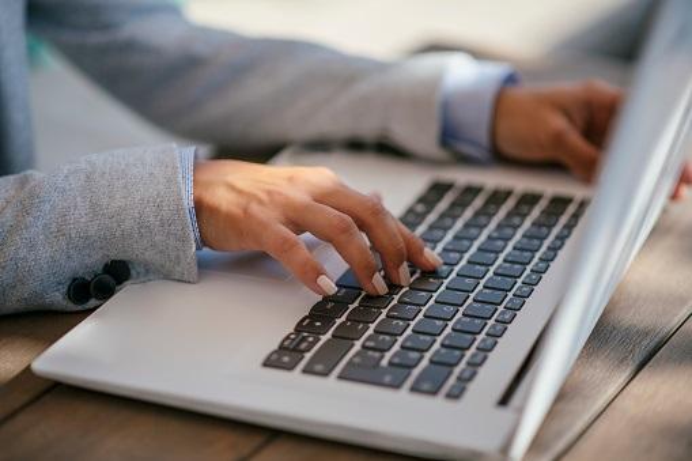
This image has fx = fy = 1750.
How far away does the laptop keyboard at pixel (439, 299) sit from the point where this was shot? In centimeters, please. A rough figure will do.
113 cm
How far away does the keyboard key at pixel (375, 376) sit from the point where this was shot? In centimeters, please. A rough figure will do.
104 cm
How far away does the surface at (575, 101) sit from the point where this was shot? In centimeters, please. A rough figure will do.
138 cm
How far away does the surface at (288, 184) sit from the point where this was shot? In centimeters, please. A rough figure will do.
121 cm
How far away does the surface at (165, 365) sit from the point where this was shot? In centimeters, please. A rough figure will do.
107 cm
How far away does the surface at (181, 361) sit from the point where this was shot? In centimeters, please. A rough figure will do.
108 cm
